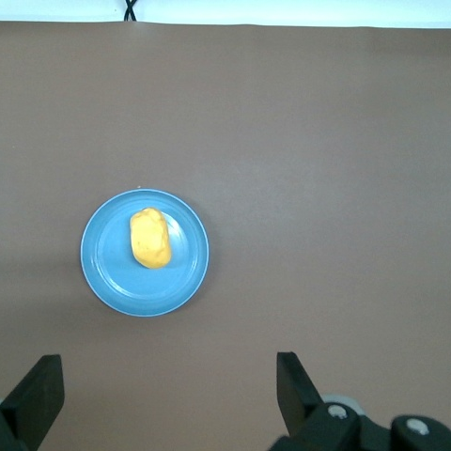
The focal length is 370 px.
Compared with the plate at x=105, y=273, is the potato at x=148, y=238 the object that calls for a wider grip from the robot hand?
a) yes
b) no
b)

Say the plate at x=105, y=273 is blown rightward. Does it drift toward the edge or the middle of the image?
a) the middle
b) the edge
a)

Would someone be mistaken to describe the potato at x=148, y=238 as bigger than the plate at x=105, y=273?
a) yes
b) no
a)

